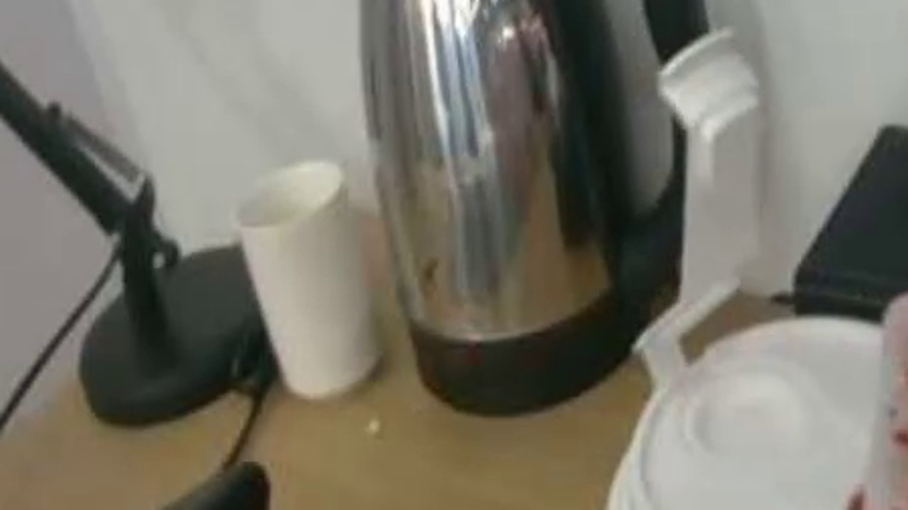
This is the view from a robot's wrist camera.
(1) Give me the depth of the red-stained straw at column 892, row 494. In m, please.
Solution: 0.184 metres
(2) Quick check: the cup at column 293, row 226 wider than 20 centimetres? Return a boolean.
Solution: False
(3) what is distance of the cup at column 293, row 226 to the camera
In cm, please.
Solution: 57.6 centimetres
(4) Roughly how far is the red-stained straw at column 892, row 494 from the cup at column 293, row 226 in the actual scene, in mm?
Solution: 461 millimetres
